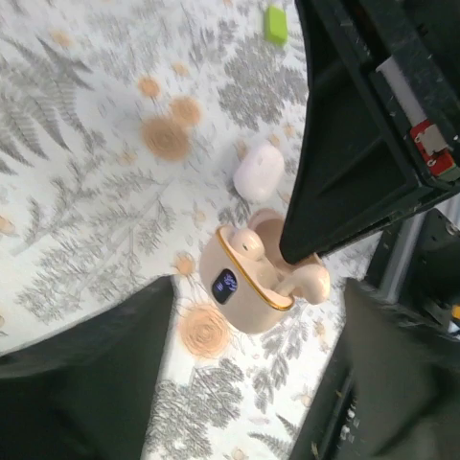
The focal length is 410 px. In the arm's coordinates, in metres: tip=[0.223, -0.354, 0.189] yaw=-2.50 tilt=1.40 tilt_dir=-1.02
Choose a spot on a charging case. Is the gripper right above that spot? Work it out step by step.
Charging case: at (239, 280)
Going straight down, the gripper lands at: (134, 368)
Gap right in the picture ≈ 0.010 m
Gap up in the picture ≈ 0.017 m
Picture right, in the arm's axes = (cos(yaw), sin(yaw)) = (cos(-2.50), sin(-2.50)) = (-0.801, -0.598)
Picture up, in the arm's axes = (-sin(yaw), cos(yaw)) = (0.598, -0.801)
Move = gap right × picture right + gap up × picture up = 0.010 × (-0.801, -0.598) + 0.017 × (0.598, -0.801) = (0.002, -0.020) m
Goal = tip + move = (0.223, -0.354) + (0.002, -0.020) = (0.225, -0.374) m
Distance to move = √(0.002² + (-0.020)²) = 0.02010 m
Lined up (within 0.02 m)? 0.02010 ≥ 0.02, so no
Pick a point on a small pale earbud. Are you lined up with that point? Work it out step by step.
Small pale earbud: at (310, 278)
Going straight down, the gripper lands at: (134, 368)
Gap right in the picture ≈ 0.036 m
Gap up in the picture ≈ 0.017 m
Picture right, in the arm's axes = (cos(yaw), sin(yaw)) = (cos(-2.50), sin(-2.50)) = (-0.801, -0.598)
Picture up, in the arm's axes = (-sin(yaw), cos(yaw)) = (0.598, -0.801)
Move = gap right × picture right + gap up × picture up = 0.036 × (-0.801, -0.598) + 0.017 × (0.598, -0.801) = (-0.019, -0.035) m
Goal = tip + move = (0.223, -0.354) + (-0.019, -0.035) = (0.204, -0.389) m
Distance to move = √((-0.019)² + (-0.035)²) = 0.040 m
Lined up (within 0.02 m)? 0.040 ≥ 0.02, so no
